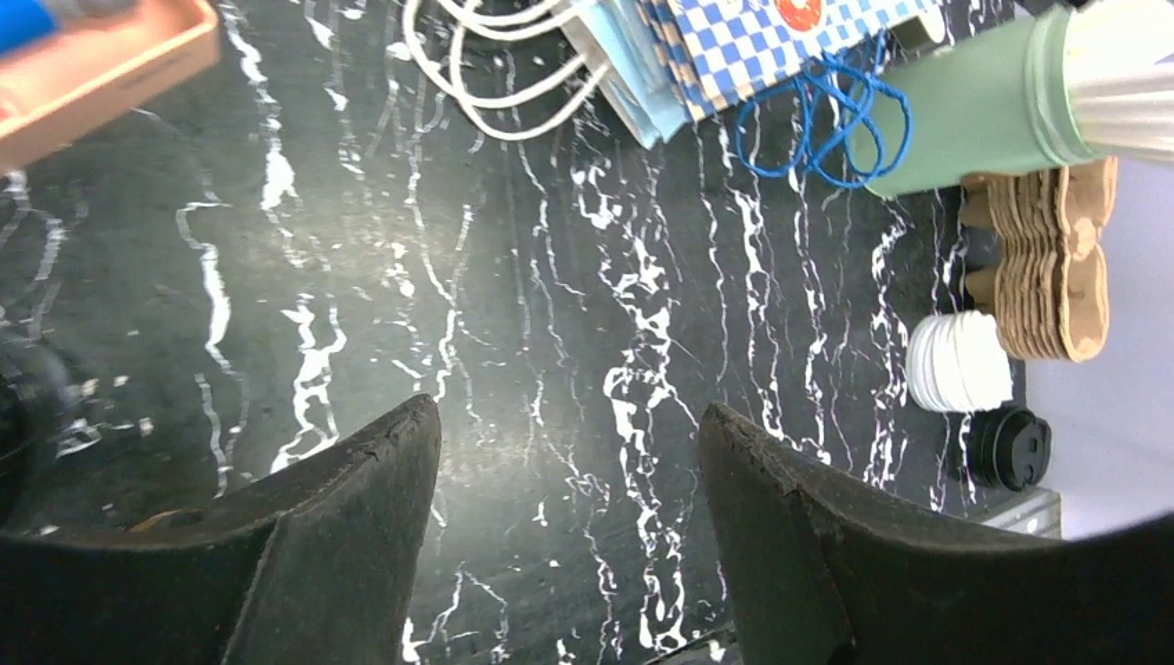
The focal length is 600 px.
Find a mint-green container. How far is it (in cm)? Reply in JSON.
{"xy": [985, 89], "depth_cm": 40.4}
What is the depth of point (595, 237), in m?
0.39
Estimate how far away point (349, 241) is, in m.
0.32
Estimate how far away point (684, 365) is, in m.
0.43
